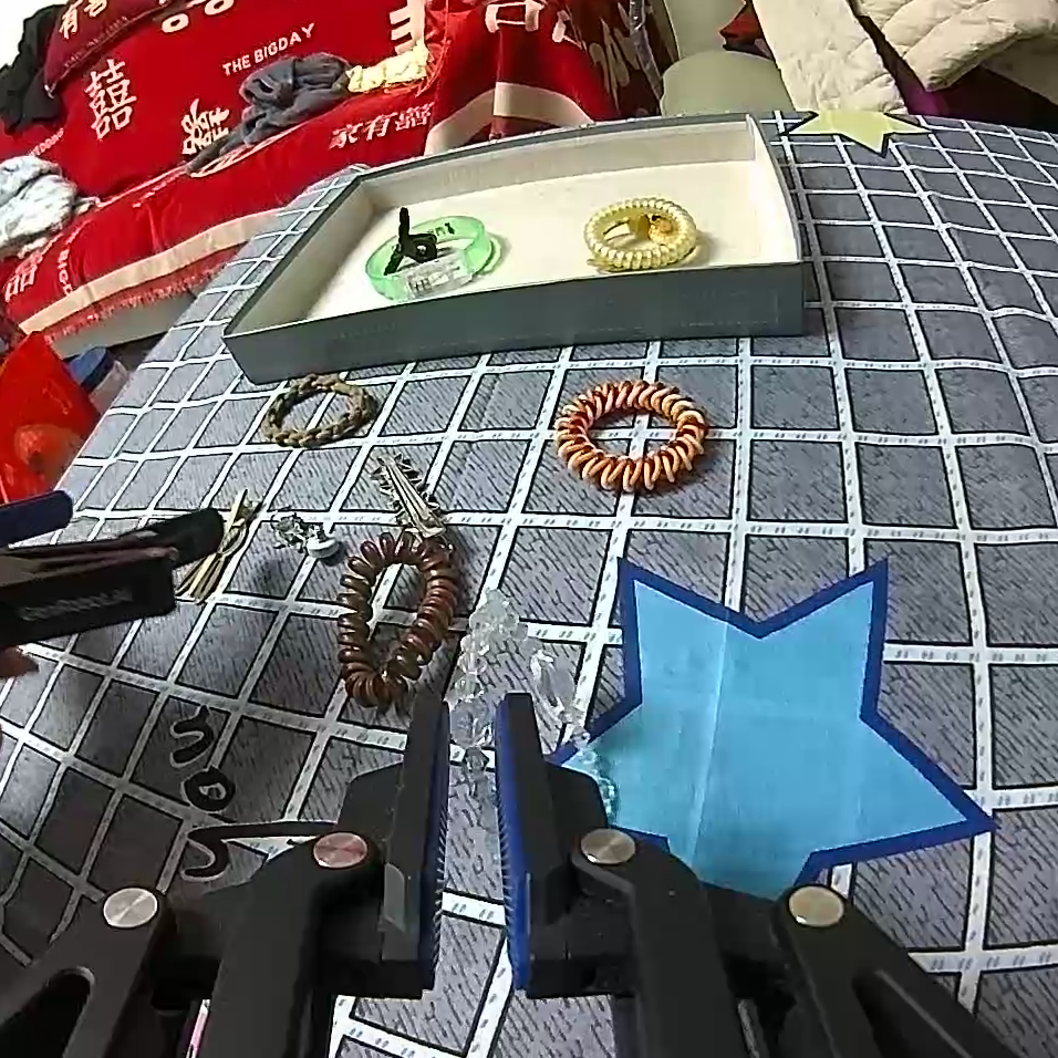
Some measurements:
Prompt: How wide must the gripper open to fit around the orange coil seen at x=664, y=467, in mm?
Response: Close to 54 mm.

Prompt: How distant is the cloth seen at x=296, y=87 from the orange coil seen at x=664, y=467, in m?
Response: It's about 1.491 m.

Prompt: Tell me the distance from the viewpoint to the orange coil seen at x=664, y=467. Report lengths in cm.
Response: It's about 22.2 cm away.

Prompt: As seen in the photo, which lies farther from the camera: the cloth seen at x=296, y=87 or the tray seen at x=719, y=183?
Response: Probably the cloth.

